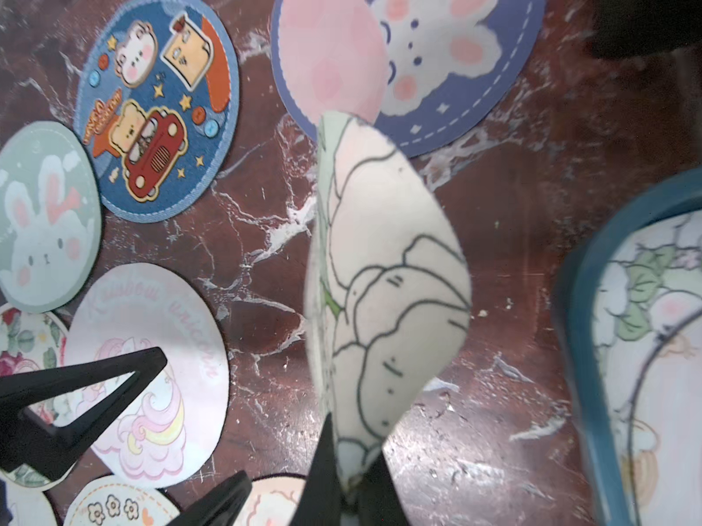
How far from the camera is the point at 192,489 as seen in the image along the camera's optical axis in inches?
9.60

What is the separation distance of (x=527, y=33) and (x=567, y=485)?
0.242 m

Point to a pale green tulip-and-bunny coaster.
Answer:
(387, 296)

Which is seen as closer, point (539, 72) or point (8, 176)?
point (539, 72)

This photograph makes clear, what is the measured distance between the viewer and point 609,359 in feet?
0.506

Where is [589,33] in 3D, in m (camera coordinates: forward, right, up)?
(0.165, 0.133, 0.119)

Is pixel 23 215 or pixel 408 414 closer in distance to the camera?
pixel 408 414

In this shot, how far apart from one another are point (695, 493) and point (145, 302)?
0.361 meters

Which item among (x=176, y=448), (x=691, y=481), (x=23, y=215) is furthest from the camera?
(x=23, y=215)

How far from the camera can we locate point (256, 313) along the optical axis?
0.225m

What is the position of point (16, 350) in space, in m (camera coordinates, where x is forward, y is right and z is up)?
(0.301, -0.348, -0.084)

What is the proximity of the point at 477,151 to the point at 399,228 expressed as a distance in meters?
0.144

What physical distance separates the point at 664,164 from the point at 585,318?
0.383 ft

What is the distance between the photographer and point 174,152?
241 mm

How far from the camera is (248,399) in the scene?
0.227 m

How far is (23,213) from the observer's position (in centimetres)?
29.6

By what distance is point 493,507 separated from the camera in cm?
18.1

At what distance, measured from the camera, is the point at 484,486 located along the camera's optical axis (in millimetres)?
182
